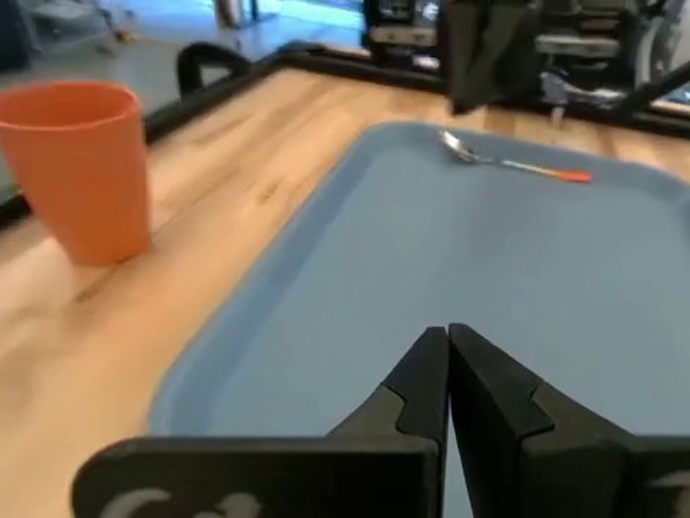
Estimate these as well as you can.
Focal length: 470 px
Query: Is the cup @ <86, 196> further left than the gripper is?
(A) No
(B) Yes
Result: (B)
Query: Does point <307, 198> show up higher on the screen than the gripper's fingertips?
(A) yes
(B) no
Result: (A)
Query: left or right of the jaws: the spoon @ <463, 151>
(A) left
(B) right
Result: (B)
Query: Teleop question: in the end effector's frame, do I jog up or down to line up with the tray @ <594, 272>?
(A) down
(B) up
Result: (A)
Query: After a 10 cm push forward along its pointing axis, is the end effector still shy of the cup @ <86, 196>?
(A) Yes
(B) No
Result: (A)
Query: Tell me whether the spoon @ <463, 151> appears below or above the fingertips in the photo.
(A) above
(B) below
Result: (A)
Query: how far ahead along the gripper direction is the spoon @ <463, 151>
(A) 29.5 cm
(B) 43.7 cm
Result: (B)
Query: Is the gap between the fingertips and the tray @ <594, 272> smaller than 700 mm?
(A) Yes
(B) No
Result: (A)
